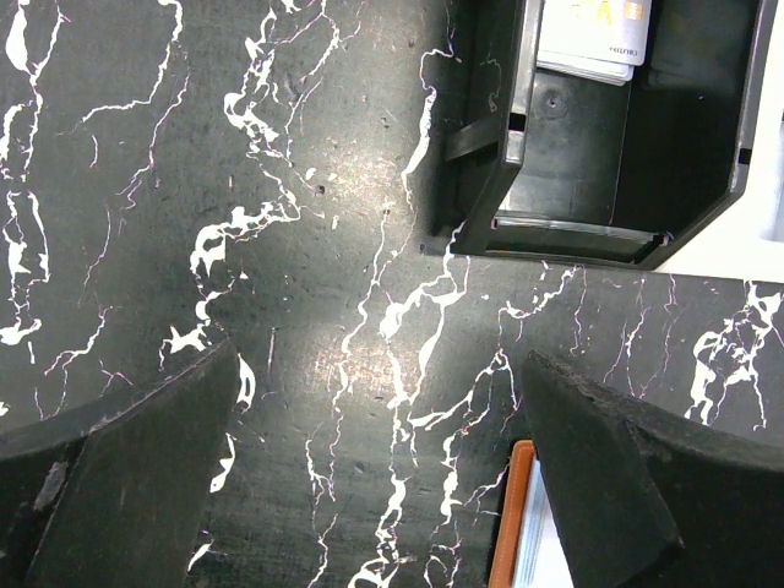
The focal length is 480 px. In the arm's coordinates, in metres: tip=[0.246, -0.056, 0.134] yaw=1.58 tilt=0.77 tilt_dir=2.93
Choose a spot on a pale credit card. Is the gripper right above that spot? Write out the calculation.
Pale credit card: pixel (594, 30)
Where the gripper would land: (336, 304)
Error right in the image ≈ 0.139 m
Error up in the image ≈ 0.149 m
Image right, in the arm's axes = (cos(yaw), sin(yaw)) = (cos(1.58), sin(1.58)) = (-0.009, 1.000)
Image up, in the arm's axes = (-sin(yaw), cos(yaw)) = (-1.000, -0.009)
Move = error right × image right + error up × image up = 0.139 × (-0.009, 1.000) + 0.149 × (-1.000, -0.009) = (-0.150, 0.138) m
New position = tip + move = (0.246, -0.056) + (-0.150, 0.138) = (0.096, 0.082) m
Distance to move = √((-0.150)² + 0.138²) = 0.204 m
Lined up (within 0.02 m)? 0.204 ≥ 0.02, so no
